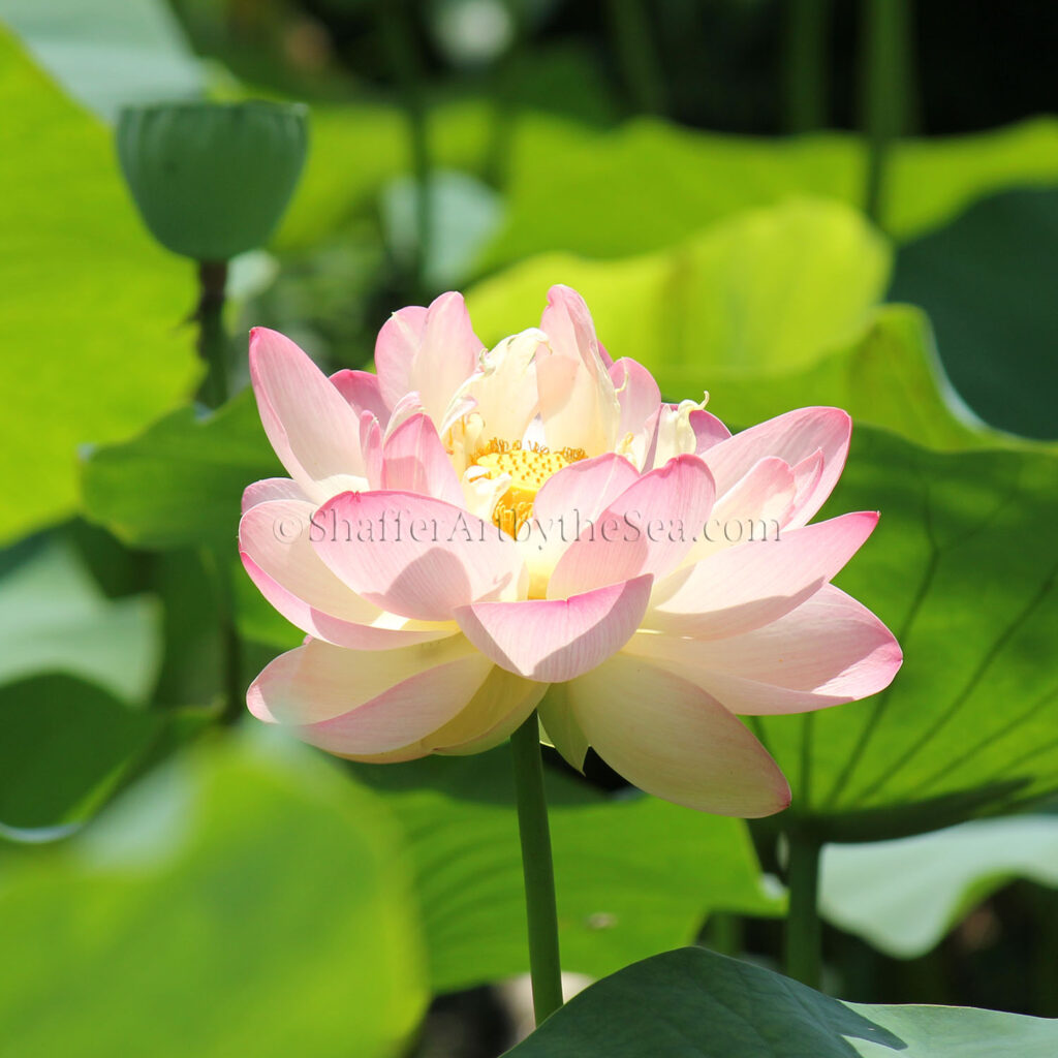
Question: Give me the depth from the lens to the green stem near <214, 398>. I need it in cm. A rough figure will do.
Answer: 85 centimetres

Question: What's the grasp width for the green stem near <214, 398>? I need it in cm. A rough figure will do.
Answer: 1 centimetre

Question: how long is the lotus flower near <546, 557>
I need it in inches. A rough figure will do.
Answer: 8 inches

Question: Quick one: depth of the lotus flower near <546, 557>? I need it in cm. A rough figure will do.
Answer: 61 centimetres

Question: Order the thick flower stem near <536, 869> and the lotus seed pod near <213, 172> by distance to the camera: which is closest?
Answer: The thick flower stem

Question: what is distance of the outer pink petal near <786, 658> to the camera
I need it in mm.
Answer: 608 millimetres

